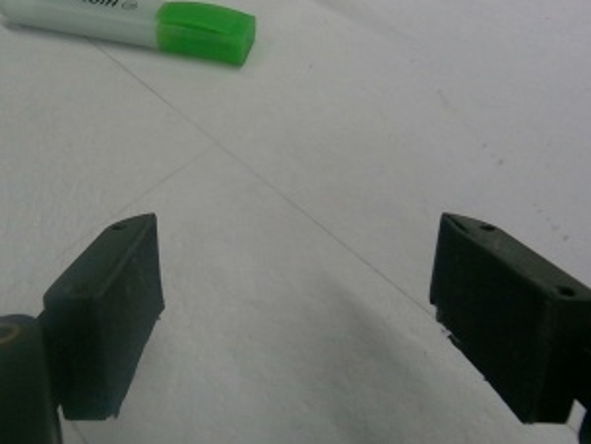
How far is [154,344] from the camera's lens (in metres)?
0.122

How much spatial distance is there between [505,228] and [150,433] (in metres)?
0.132

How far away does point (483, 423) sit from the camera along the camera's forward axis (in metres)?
0.121

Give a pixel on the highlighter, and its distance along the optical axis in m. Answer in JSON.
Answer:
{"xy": [128, 18], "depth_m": 0.181}

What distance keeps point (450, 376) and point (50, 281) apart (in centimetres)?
12.4

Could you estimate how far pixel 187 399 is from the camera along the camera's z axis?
11.5 centimetres

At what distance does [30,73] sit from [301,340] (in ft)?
0.534

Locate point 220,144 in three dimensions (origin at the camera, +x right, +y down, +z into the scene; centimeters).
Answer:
(-2.9, -3.0, 16.4)

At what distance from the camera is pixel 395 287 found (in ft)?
0.457

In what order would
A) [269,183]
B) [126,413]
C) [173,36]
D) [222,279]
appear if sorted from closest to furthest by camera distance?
[126,413]
[222,279]
[269,183]
[173,36]

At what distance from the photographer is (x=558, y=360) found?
7.1cm

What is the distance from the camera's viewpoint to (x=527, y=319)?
7.4 cm

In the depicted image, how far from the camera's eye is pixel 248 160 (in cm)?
16.1

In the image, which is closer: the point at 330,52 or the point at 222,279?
the point at 222,279

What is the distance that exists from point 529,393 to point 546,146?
0.440ft

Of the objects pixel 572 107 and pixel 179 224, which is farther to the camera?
pixel 572 107

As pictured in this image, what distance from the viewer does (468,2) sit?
0.229m

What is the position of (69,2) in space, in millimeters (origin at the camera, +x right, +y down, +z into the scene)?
(-102, -99, 182)
